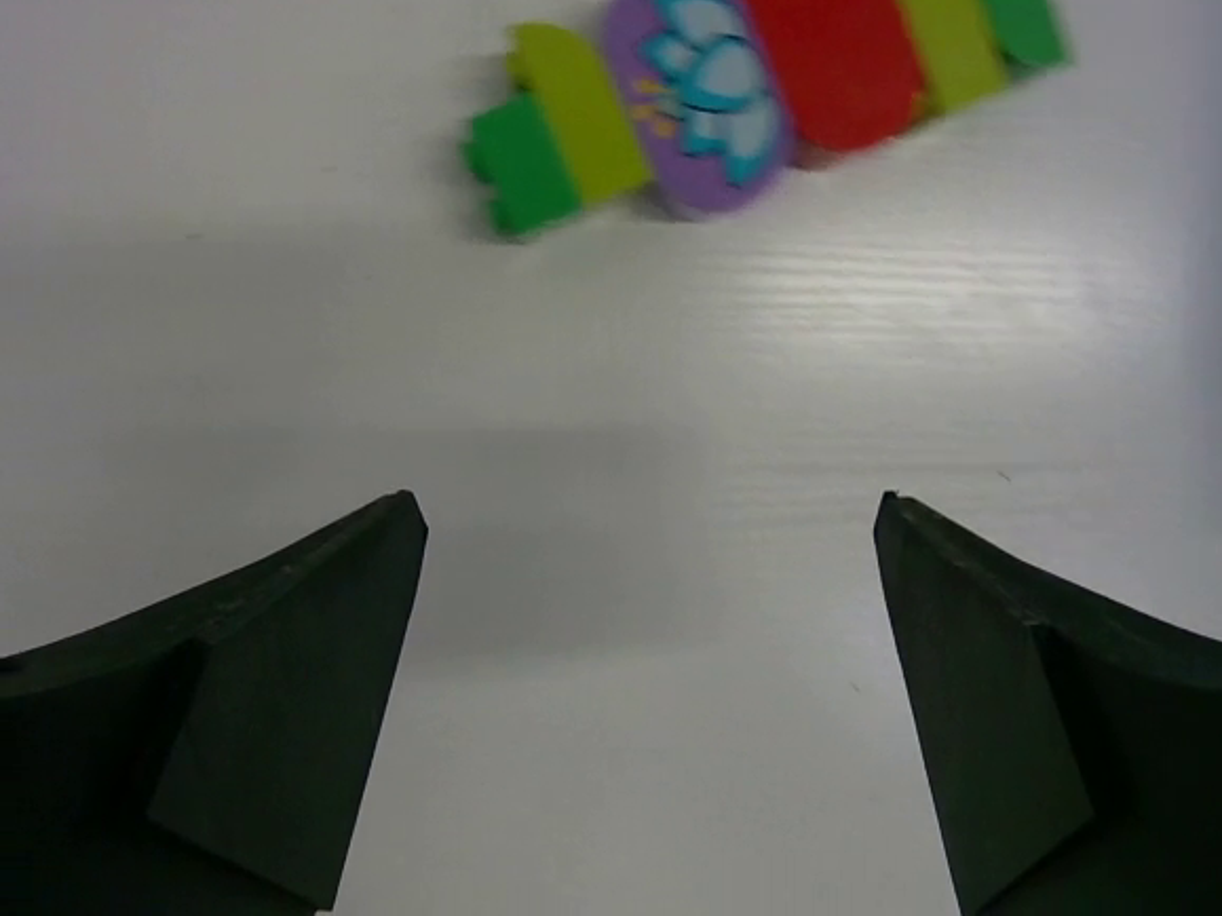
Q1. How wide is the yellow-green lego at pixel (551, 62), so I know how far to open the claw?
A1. 1.9 centimeters

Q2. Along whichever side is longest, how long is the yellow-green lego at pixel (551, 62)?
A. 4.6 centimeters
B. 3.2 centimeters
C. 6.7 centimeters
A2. A

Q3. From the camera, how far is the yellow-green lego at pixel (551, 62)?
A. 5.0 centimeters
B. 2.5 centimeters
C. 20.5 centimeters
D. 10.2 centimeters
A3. C

